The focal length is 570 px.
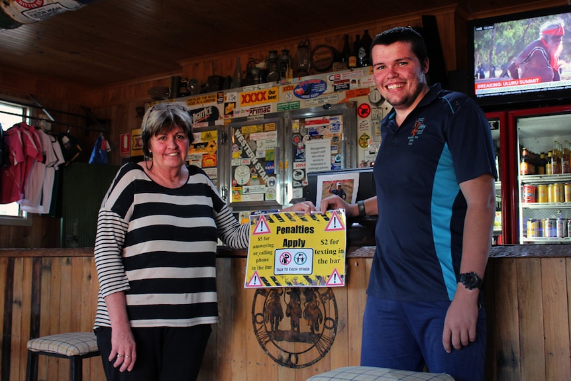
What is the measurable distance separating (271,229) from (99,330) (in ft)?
2.55

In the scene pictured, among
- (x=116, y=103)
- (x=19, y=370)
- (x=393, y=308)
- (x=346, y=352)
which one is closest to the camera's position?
(x=393, y=308)

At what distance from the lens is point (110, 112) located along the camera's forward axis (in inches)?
302

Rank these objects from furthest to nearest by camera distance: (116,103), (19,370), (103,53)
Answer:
1. (116,103)
2. (103,53)
3. (19,370)

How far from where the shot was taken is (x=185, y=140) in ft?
7.18

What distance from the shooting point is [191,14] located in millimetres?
5285

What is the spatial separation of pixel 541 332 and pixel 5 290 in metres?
2.94

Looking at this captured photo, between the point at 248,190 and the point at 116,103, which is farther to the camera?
the point at 116,103

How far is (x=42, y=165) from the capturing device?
6559 mm

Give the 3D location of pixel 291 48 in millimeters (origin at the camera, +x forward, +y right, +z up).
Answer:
(5926, 66, 1476)

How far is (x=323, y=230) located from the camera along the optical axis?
228cm

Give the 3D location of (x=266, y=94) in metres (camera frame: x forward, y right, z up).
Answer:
(5.64, -0.19, 0.95)

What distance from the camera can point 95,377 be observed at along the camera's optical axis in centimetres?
300

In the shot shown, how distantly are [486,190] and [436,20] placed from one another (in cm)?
400

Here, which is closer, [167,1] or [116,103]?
[167,1]

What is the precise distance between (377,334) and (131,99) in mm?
6398

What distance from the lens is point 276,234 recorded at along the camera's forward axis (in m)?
2.37

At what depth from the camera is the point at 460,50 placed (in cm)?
513

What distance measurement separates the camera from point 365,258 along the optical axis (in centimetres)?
221

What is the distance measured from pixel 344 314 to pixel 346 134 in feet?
10.2

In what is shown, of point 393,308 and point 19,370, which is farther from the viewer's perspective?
point 19,370

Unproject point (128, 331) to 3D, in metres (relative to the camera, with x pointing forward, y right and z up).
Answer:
(2.01, -0.55, -0.50)

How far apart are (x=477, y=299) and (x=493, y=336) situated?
0.48 metres
